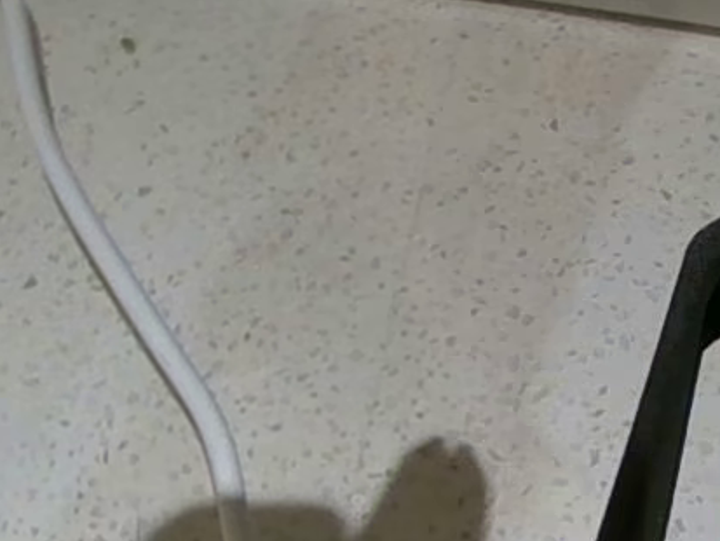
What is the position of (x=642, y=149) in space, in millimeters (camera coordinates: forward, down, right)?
(351, -39, 89)

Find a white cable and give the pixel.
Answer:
[101,252]

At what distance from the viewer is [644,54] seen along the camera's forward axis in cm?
37.7

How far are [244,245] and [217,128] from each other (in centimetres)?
5.2

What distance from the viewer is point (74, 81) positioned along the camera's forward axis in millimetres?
413

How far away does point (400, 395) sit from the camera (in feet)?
1.031

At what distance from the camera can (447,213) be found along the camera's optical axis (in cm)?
35.0

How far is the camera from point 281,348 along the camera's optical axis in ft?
1.091

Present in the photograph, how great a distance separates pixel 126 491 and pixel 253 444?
0.033 m

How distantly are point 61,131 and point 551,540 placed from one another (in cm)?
21.5

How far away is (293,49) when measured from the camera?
1.334 feet

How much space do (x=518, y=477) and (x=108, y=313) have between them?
131 mm

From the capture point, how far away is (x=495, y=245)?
339mm

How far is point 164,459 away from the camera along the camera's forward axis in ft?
1.044

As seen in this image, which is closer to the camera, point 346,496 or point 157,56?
point 346,496

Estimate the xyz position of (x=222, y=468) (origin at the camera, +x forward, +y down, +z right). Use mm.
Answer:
(311, 52, -34)
